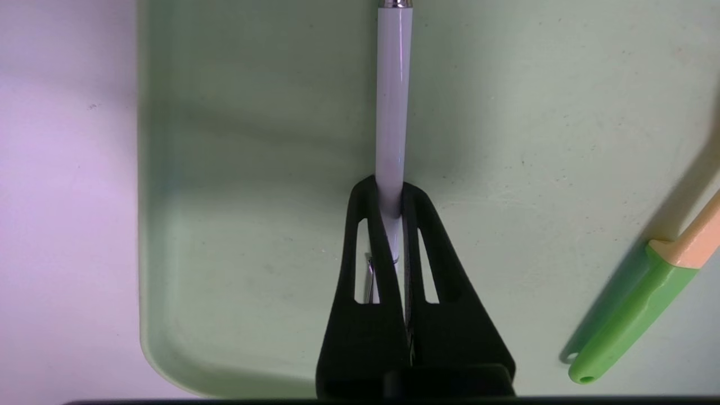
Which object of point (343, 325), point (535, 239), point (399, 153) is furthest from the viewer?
point (535, 239)

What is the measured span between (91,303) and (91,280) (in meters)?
0.013

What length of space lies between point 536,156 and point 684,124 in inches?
1.89

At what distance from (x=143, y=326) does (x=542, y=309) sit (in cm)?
16.9

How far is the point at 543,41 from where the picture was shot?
102mm

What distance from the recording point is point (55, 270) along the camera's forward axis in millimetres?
139

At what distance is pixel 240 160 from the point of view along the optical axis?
0.385 ft

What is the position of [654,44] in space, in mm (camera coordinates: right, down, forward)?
(85, -47, 104)

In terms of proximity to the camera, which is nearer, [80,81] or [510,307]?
[80,81]

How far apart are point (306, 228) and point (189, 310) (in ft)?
0.214

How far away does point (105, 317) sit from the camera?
0.499 ft

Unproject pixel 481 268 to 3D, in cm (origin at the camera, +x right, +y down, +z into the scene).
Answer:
(4.9, 2.5, 14.5)

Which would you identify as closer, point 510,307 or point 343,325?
point 343,325

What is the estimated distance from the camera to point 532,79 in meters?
0.108

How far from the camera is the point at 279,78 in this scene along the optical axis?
0.344 ft

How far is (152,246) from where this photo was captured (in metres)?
0.134

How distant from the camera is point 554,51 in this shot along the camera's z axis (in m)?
0.104

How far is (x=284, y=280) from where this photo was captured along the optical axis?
144 mm

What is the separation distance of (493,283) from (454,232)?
3.3 cm

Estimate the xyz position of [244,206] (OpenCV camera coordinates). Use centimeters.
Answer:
(-4.0, 0.0, 12.6)

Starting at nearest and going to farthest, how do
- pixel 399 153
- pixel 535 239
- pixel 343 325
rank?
pixel 343 325, pixel 399 153, pixel 535 239

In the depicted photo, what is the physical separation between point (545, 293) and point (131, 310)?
0.574 feet

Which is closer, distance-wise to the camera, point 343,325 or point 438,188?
point 343,325
